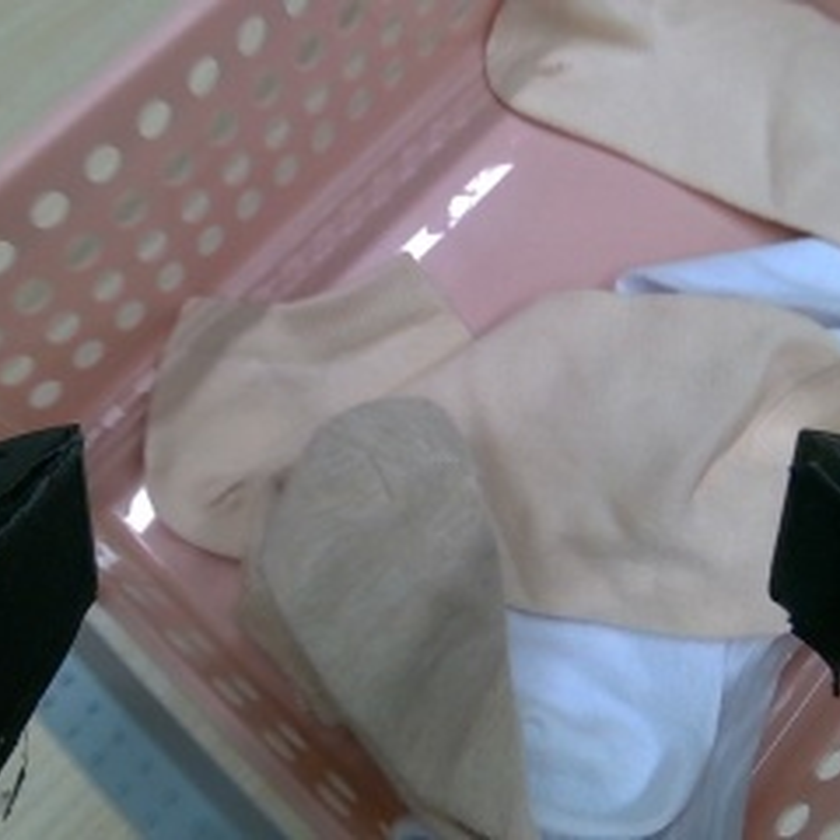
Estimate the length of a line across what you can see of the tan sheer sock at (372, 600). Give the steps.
Physical size ≈ 6.9 cm
Edges: (349, 415), (396, 786)
Size in pixels = √((396 - 349)² + (786 - 415)²) = 374 px
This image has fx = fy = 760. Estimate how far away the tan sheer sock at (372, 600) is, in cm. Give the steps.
Distance = focal length × physical size / size in pixels = 760 × 6.9 / 374 = 14.0 cm
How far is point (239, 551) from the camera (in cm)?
19.7
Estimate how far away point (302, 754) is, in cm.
15.8
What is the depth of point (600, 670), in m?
0.178
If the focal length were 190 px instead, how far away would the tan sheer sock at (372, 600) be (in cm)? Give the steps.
Distance = focal length × physical size / size in pixels = 190 × 6.9 / 374 = 3.5 cm
